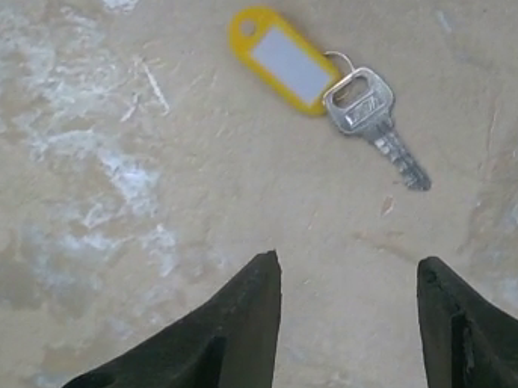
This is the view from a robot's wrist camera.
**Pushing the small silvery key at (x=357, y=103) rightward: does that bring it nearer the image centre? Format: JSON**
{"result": "no"}

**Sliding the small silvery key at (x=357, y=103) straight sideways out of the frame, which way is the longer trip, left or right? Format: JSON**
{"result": "left"}

